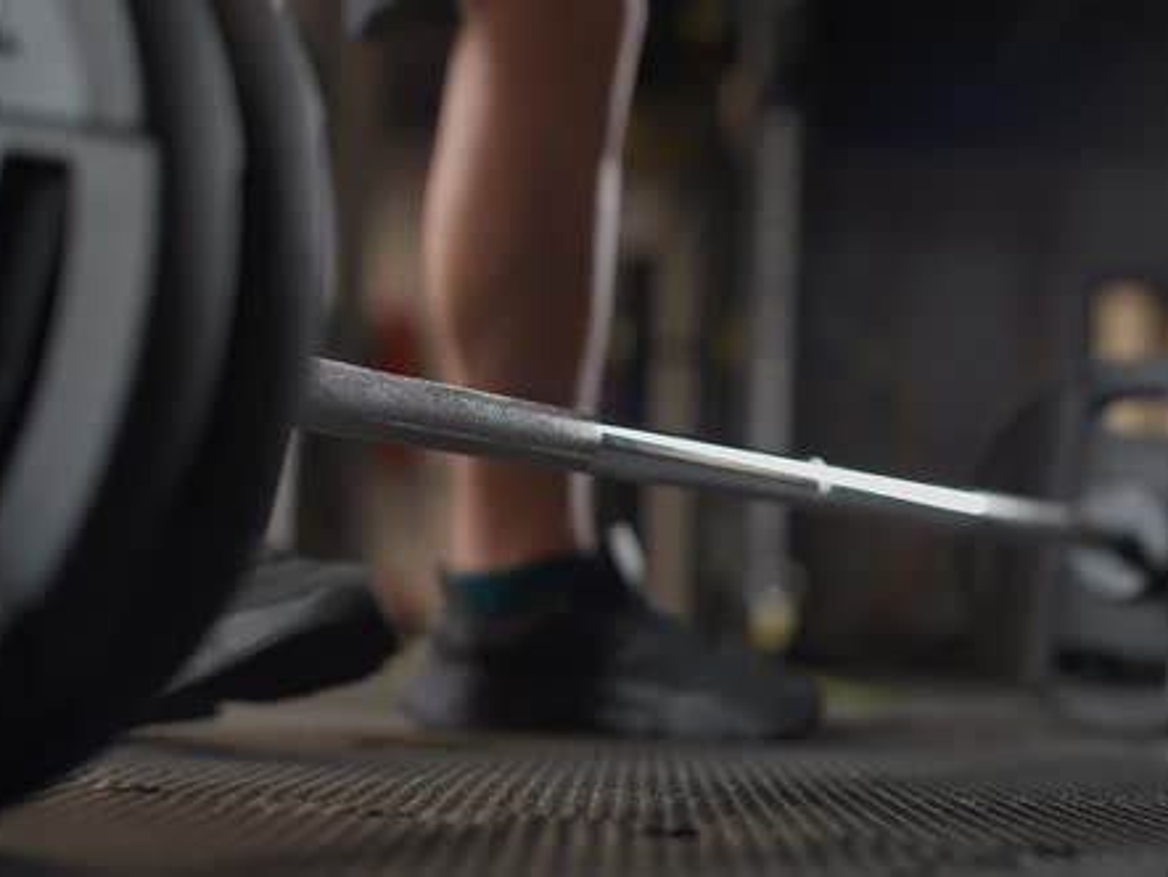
Q1. 0.05 m of clearance, enough for the knurled barbell shaft located at (656, 455)?
A1. Yes.

Q2. What is the distance between the camera and the shoe sole located at (286, 653)? Measure in m. No need to be exact. Tell me briefly.
A2. Approximately 2.3 m.

